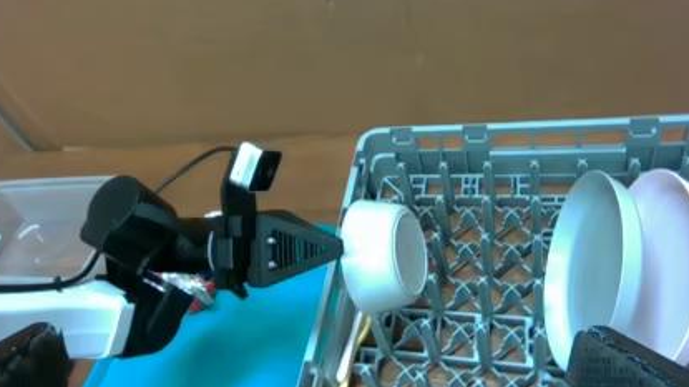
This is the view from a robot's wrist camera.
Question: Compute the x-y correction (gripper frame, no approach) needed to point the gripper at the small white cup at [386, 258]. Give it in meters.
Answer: To center the small white cup at [386, 258] on the tool axis, the gripper moves 0.061 metres to the right and 0.222 metres down.

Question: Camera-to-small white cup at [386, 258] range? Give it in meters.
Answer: The image puts the small white cup at [386, 258] at a depth of 0.499 metres.

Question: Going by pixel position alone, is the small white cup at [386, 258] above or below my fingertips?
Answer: The small white cup at [386, 258] appears above the fingertips in the photo.

